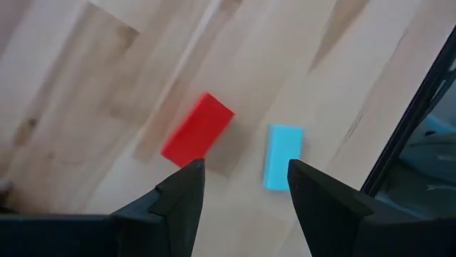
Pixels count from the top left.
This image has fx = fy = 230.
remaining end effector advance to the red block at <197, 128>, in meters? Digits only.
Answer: 0.077
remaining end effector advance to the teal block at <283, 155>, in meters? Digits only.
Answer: 0.105
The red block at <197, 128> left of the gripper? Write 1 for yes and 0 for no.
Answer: 1
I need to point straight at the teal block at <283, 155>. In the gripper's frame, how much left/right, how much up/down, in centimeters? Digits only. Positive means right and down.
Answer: +4.1, +4.3
